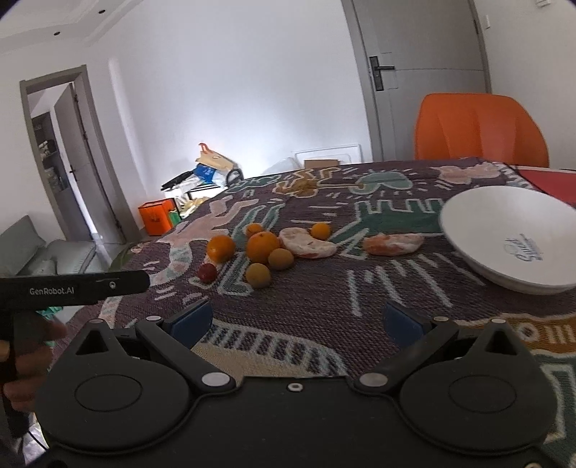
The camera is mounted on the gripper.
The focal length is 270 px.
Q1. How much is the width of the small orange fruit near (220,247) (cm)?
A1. 3.9

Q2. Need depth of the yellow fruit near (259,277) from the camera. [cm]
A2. 28.3

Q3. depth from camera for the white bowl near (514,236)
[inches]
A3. 9.6

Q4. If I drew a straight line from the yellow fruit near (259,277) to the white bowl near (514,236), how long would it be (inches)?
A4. 12.1

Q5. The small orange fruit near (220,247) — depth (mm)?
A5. 341

